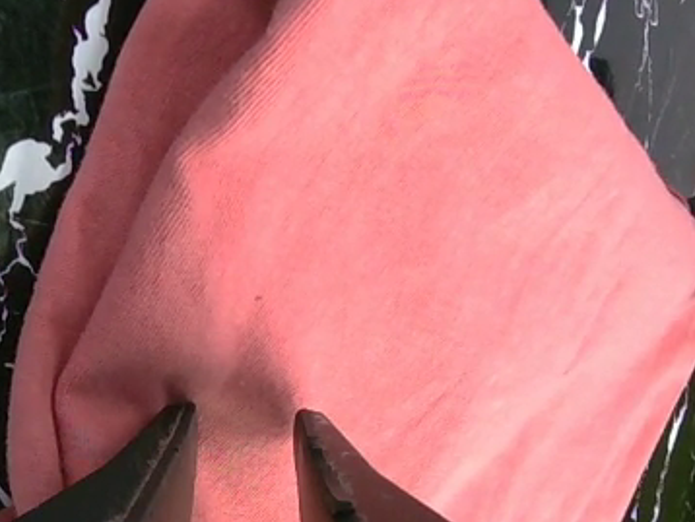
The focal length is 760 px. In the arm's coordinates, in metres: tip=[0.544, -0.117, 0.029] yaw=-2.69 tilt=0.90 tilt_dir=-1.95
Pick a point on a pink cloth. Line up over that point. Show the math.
Pink cloth: pixel (402, 187)
Going straight down, the gripper lands at: (227, 420)
Gap right in the picture ≈ 0.045 m
Gap up in the picture ≈ 0.044 m
Picture right, in the arm's axes = (cos(yaw), sin(yaw)) = (cos(-2.69), sin(-2.69)) = (-0.900, -0.436)
Picture up, in the arm's axes = (-sin(yaw), cos(yaw)) = (0.436, -0.900)
Move = gap right × picture right + gap up × picture up = 0.045 × (-0.900, -0.436) + 0.044 × (0.436, -0.900) = (-0.021, -0.059) m
Target = tip + move = (0.544, -0.117) + (-0.021, -0.059) = (0.523, -0.176) m
Length of the move = √((-0.021)² + (-0.059)²) = 0.063 m
Lined up to begin with (within 0.02 m)? 0.063 ≥ 0.02, so no
